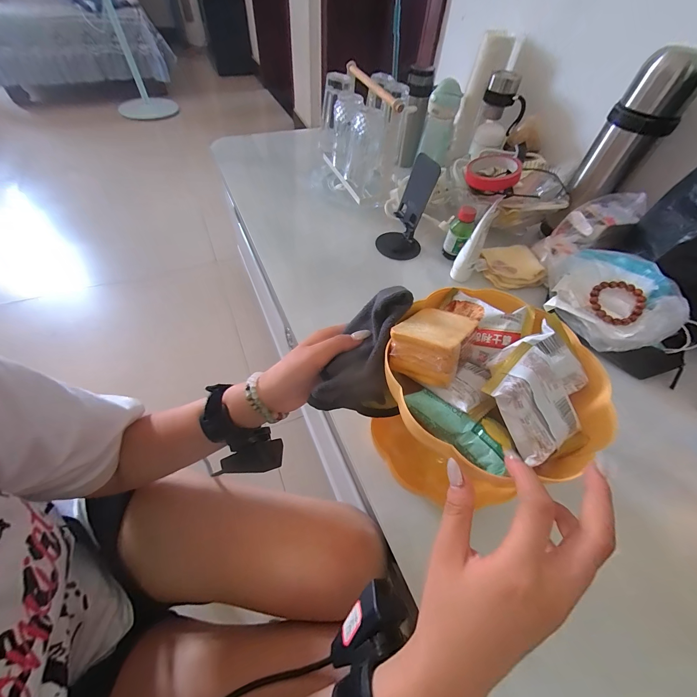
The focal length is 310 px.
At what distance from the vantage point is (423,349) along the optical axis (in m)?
0.245

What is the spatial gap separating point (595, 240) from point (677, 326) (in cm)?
19.3

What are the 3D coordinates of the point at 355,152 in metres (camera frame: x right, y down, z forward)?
(0.015, -0.425, 0.675)

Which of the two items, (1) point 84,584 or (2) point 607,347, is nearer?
(1) point 84,584

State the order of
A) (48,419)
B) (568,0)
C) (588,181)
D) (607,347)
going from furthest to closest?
(568,0) → (588,181) → (607,347) → (48,419)

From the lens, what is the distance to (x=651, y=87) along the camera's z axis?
0.479 metres

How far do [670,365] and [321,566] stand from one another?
0.557 metres

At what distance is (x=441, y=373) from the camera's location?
0.245m

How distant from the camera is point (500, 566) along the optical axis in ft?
0.564

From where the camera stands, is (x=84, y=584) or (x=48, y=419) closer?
(x=48, y=419)

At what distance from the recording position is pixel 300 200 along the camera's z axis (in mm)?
1062

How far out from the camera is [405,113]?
0.642m

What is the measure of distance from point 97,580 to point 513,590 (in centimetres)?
40.6

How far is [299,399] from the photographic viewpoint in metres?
0.314

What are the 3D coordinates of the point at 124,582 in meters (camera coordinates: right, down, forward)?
(-0.264, 0.275, 0.366)

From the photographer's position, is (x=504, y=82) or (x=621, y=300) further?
(x=504, y=82)

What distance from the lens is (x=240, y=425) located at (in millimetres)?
322

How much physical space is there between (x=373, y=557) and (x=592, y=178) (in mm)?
723

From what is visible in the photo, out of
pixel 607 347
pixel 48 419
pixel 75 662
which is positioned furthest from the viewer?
pixel 607 347

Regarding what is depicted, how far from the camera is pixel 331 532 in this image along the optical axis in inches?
12.85

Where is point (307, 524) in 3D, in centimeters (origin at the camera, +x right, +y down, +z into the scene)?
(-4.3, 18.7, 33.0)

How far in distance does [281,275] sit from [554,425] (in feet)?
3.968

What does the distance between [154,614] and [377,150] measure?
0.883 m
